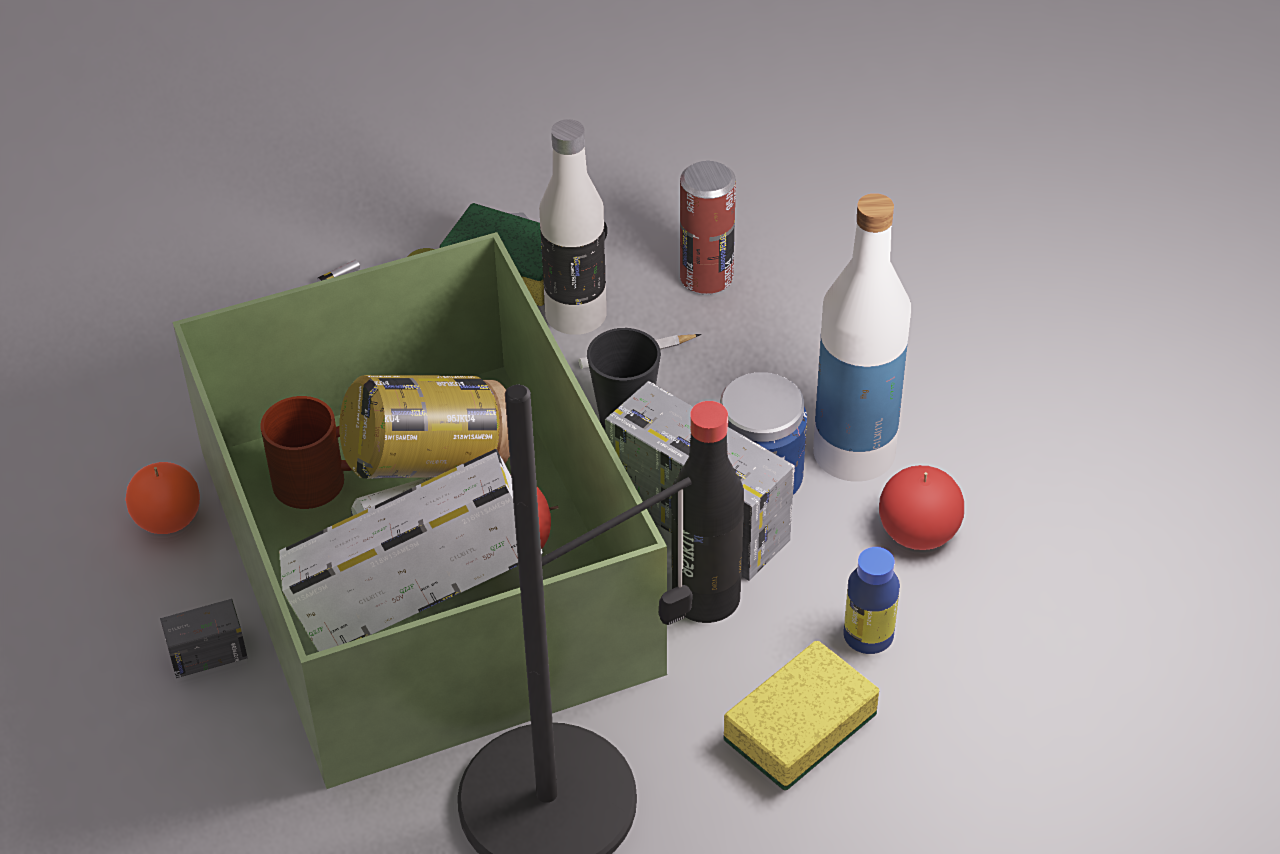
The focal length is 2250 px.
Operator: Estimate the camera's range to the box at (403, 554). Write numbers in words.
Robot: One hundred seventy-eight centimetres.
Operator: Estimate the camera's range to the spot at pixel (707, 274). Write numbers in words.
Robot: Two hundred twenty centimetres.
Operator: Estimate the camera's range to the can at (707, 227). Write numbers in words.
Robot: Two hundred fifteen centimetres.
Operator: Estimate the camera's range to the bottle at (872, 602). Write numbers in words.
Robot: One hundred eighty-seven centimetres.
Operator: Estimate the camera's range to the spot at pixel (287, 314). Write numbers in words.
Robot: Two hundred centimetres.
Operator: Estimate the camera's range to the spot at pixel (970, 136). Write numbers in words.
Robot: Two hundred thirty-eight centimetres.
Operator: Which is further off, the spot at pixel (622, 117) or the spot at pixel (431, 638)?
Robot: The spot at pixel (622, 117).
